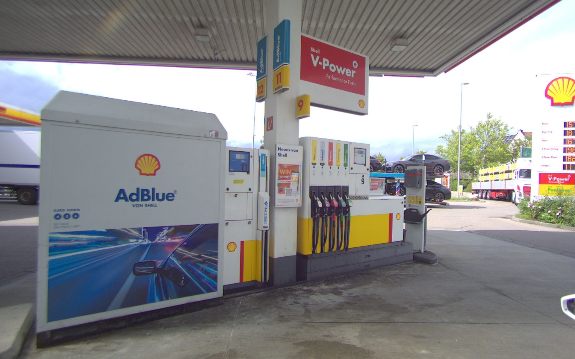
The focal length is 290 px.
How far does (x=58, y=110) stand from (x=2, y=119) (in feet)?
82.4

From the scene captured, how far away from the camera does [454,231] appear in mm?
10004

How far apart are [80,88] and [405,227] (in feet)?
19.9

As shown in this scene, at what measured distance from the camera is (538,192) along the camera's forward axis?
48.7 ft

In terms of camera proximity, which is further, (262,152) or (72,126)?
(262,152)

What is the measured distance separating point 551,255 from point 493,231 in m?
3.25

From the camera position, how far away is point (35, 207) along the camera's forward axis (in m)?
2.63

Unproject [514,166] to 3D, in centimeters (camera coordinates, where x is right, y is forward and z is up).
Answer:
(1906, 2496, 127)

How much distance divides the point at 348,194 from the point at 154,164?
3035 mm

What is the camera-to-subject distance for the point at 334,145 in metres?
4.74

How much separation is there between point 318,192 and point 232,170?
1.38 meters

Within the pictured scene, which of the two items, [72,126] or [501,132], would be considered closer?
[72,126]

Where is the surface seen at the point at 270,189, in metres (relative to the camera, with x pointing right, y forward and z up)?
(-0.29, 4.33, -0.10)

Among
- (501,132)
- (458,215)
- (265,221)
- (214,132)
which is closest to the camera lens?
(214,132)

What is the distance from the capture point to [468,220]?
12797mm

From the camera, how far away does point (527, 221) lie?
13.1 meters

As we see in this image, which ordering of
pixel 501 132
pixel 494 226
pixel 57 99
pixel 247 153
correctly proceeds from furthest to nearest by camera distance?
pixel 501 132, pixel 494 226, pixel 247 153, pixel 57 99

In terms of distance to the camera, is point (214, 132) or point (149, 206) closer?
point (149, 206)

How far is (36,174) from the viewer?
264 cm

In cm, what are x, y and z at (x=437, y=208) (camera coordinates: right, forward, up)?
(984, 1955, -169)

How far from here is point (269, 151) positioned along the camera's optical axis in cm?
435

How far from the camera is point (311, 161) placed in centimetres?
446

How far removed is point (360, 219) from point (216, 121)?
2892 millimetres
